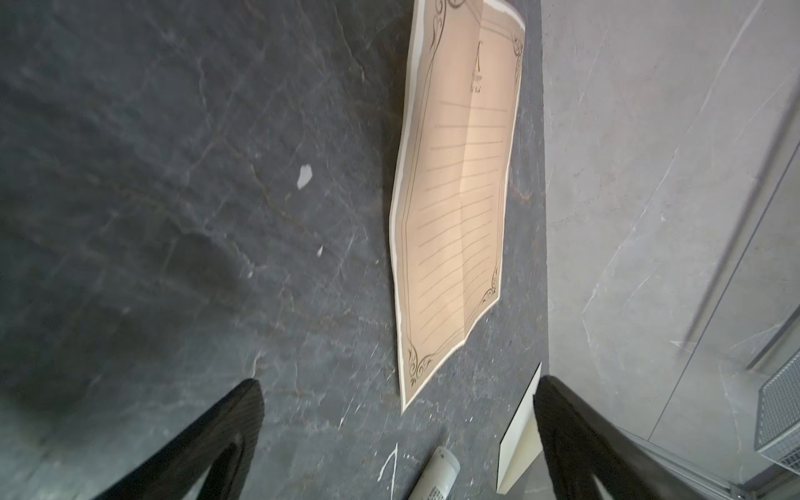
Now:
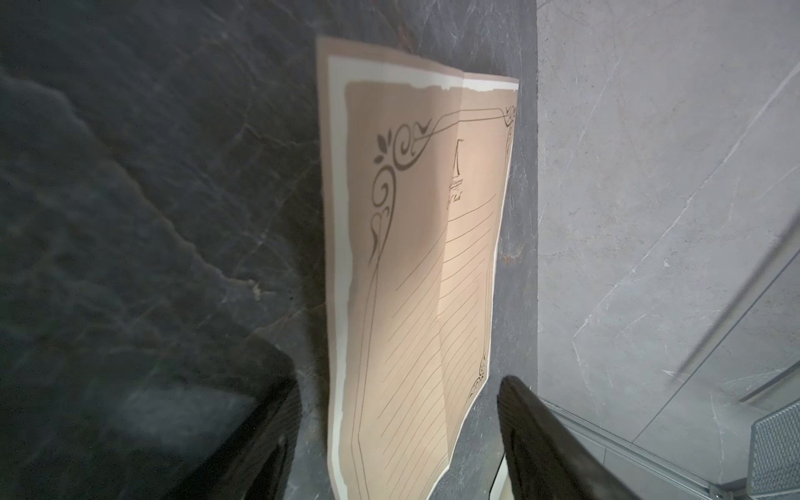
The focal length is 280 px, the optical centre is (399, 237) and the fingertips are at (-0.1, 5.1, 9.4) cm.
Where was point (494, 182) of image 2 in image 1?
[506, 99]
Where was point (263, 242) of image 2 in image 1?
[368, 48]
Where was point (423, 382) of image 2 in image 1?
[447, 241]
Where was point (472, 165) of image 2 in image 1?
[489, 69]
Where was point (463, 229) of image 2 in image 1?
[481, 121]
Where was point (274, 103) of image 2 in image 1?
out of view
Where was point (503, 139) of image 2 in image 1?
[513, 65]
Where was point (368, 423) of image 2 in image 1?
[411, 223]
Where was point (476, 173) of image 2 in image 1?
[491, 79]
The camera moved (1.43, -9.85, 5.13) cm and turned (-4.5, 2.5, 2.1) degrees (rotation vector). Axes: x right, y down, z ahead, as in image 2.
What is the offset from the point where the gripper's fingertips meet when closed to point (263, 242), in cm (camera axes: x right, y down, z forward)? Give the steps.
In image 1: (368, 48)
Lens distortion: small, but non-square pixels can throw off triangulation
Depth by eye ≈ 7.9 cm
Right of the camera = (x − centre x) × depth / focal length = (263 − 399) × 7.9 / 280 = -3.8 cm
Down from the camera = (y − centre y) × depth / focal length = (242 − 237) × 7.9 / 280 = 0.1 cm
From the fingertips = (right, down, depth) − fingertips = (-3.8, 0.1, 7.9) − (-0.1, 5.1, 9.4) = (-3.7, -5.0, -1.5) cm
Would the fingertips close on that exact spot? no
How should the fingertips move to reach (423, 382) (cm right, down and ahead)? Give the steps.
In image 1: (447, 241)
Lens distortion: small
With the camera's turn undone = (447, 241) rotated by (4.5, -2.5, -2.1) degrees = (434, 217)
Disparity in y = 217 − 382 = -165 px
Pixels from centre = 217 − 237 = -20 px
Depth = (focal length × move down − pixels from centre × move ahead) / disparity = (280 × (-9.85) − (-20) × 5.13) / (-165) = (-2758 − (-102.6)) / (-165) = -2655.4 / (-165) = 16.1 cm
Right of the camera ≈ 1.4 cm
Down from the camera ≈ 7.9 cm
From the fingertips = (right, down, depth) − fingertips = (1.4, 7.9, 16.1) − (-0.1, 5.1, 9.4) = (1.5, 2.8, 6.7) cm
Would the fingertips close on that exact spot? no
